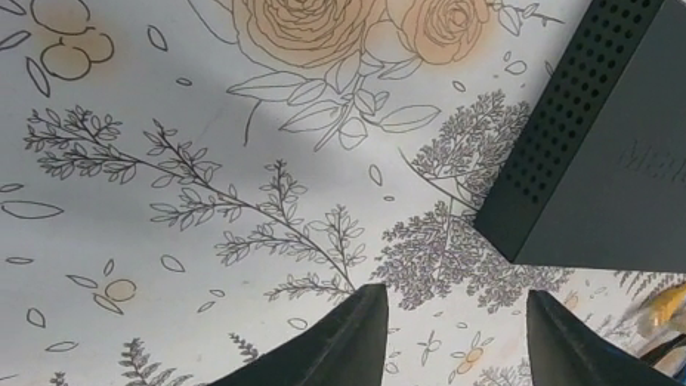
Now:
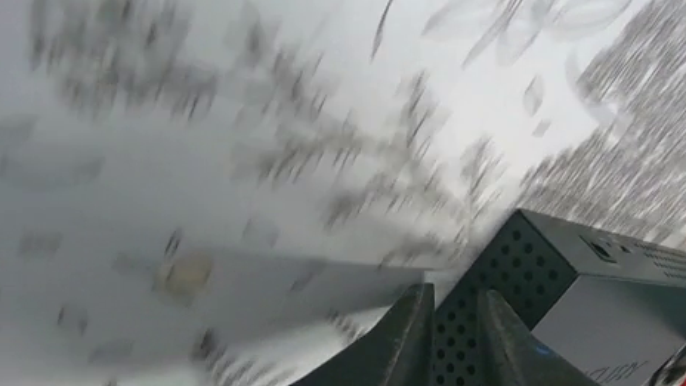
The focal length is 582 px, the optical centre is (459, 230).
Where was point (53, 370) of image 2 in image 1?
[19, 359]
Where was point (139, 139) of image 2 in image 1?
[87, 196]
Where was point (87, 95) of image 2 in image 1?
[56, 169]
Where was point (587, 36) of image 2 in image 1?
[411, 133]
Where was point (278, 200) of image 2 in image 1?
[184, 241]
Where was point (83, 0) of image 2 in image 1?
[57, 116]
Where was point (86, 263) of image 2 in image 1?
[48, 278]
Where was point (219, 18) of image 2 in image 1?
[139, 125]
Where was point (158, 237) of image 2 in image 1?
[99, 263]
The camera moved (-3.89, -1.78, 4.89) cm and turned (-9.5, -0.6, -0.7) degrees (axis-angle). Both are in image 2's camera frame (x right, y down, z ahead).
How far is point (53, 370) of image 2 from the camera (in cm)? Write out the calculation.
Match in image 1: (19, 359)
Lens distortion: too large to triangulate
Depth by eye ≈ 10.1 cm
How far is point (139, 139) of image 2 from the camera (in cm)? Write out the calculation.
Match in image 1: (87, 196)
Lens distortion: small
Corrected for the turn = (87, 196) rotated by (9.5, 0.6, 0.7) degrees = (88, 93)
Disparity in x = 88 - 139 = -51 px
Pixels from centre = 88 - 459 = -371 px
Depth = (focal length × move right - pixels from centre × move ahead) / disparity = (582 × (-3.89) - (-371) × 4.89) / (-51) = (-2263.98 - (-1814.19)) / (-51) = -449.79 / (-51) = 8.8 cm
